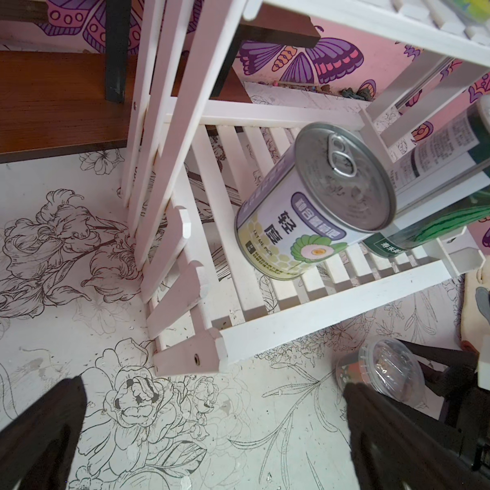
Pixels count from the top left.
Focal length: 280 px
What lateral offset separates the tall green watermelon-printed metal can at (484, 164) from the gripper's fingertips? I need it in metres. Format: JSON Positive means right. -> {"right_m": 0.178}
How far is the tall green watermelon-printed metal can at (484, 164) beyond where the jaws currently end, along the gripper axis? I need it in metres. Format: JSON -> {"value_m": 0.120}
